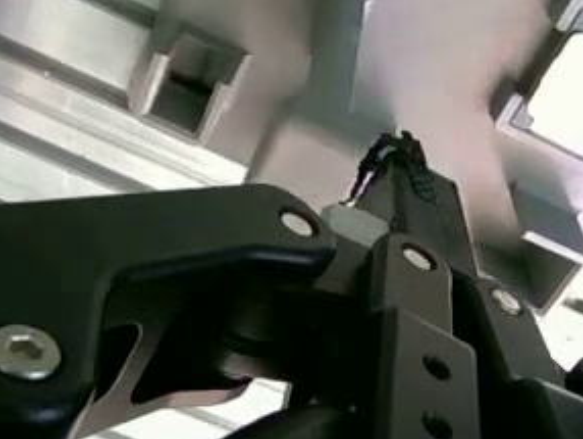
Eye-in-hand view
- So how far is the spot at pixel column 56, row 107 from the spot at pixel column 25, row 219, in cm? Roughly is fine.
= 29
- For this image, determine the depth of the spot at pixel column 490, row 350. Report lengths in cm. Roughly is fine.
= 11
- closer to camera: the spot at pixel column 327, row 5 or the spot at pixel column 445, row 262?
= spot at pixel column 445, row 262
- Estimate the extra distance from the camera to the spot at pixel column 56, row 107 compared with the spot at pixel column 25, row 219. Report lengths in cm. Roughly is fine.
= 28
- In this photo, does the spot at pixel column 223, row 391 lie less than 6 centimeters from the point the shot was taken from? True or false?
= false
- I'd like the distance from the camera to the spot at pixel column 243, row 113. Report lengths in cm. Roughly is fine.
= 36
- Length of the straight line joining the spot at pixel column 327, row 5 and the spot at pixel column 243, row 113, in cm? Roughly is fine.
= 6
